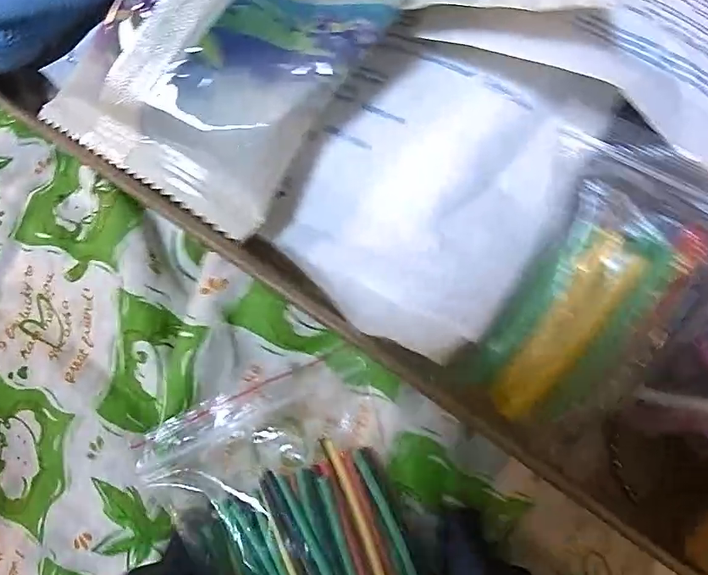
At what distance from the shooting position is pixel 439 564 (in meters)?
0.089

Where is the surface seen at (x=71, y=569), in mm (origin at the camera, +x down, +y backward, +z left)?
(68, -104, 72)

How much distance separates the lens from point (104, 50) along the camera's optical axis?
112mm

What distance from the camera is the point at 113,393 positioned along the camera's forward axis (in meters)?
0.122

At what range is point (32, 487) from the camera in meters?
0.112

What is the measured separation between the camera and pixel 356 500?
9.4cm

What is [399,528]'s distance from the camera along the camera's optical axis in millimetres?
93

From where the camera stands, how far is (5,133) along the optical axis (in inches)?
5.84

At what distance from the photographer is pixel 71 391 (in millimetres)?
122

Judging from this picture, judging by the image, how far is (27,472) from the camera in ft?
0.373

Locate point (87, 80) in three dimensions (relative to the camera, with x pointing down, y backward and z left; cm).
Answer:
(-5.4, -11.0, 6.3)
